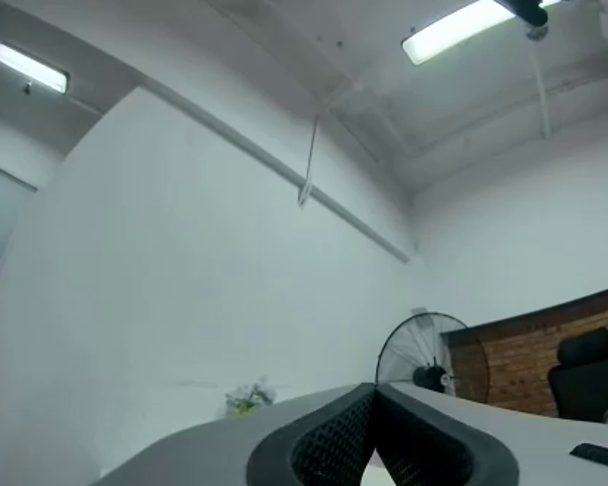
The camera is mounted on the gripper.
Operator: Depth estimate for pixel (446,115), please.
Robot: Its depth is about 6.1 feet.
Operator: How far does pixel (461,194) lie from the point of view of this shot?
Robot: About 6.9 feet.
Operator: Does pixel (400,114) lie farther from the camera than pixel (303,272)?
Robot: Yes
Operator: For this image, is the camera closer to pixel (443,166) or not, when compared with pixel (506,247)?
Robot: No
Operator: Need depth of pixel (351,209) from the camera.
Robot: Its depth is about 5.4 feet.
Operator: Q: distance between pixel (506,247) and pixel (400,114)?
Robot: The distance is about 5.6 feet.
